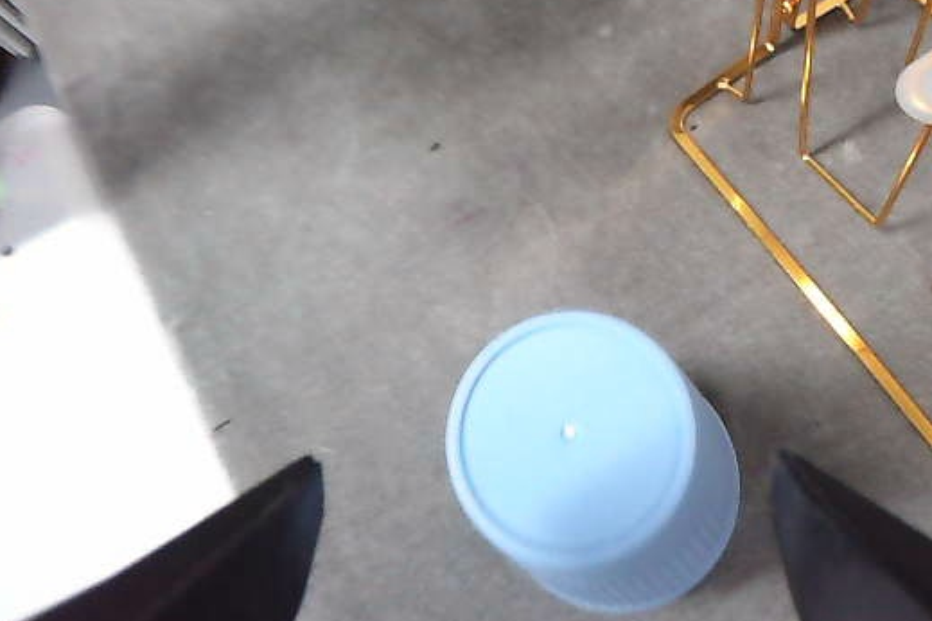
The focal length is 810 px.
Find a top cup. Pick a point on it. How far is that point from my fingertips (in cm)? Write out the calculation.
Where the fingertips would meet: pixel (552, 480), depth: about 12.3 cm
Top cup: pixel (591, 451), depth: about 17.9 cm
Ahead = object depth - fingertip depth = 17.9 - 12.3 = 5.6 cm
Right of the fingertips: about 0.9 cm
Down from the fingertips: about 0.7 cm
Straight-line distance = sqrt(ahead^2 + right^2 + down^2) = sqrt(5.6^2 + 0.9^2 + 0.7^2) = 5.7 cm
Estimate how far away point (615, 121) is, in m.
0.38
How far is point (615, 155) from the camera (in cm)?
36.8
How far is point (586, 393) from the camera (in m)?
0.18
